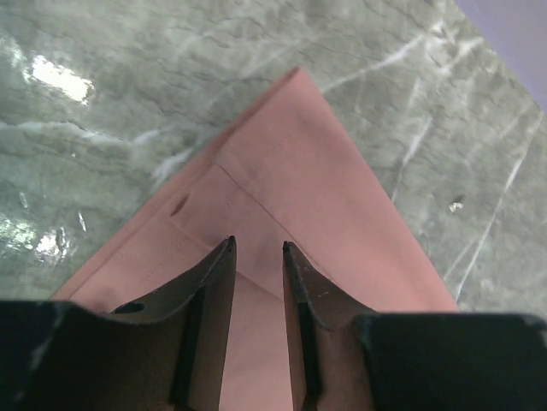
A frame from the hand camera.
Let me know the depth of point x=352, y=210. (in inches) ~7.5 in
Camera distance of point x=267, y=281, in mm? ~182 mm
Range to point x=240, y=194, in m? ~0.164 m
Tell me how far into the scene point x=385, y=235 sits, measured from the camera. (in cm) ~20.5 cm
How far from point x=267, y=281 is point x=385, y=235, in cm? ~7.9 cm
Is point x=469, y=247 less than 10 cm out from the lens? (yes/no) no
